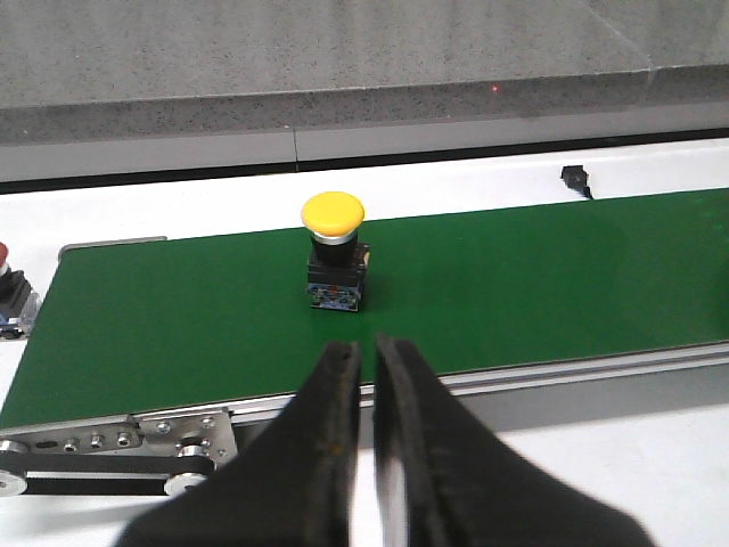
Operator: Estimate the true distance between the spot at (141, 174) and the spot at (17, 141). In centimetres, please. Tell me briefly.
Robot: Straight-line distance, the spot at (141, 174) to the spot at (17, 141): 11.6 centimetres.
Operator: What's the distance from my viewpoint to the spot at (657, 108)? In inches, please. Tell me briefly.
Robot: From the viewpoint of this photo, the spot at (657, 108) is 24.4 inches away.
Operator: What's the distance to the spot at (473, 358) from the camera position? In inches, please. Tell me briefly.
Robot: In camera coordinates, the spot at (473, 358) has a depth of 13.4 inches.
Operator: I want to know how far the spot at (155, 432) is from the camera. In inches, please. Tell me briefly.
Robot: From the viewpoint of this photo, the spot at (155, 432) is 12.7 inches away.
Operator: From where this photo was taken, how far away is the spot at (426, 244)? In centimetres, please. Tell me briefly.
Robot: The spot at (426, 244) has a depth from the camera of 41.8 centimetres.
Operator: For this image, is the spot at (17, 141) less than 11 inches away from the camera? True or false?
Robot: false
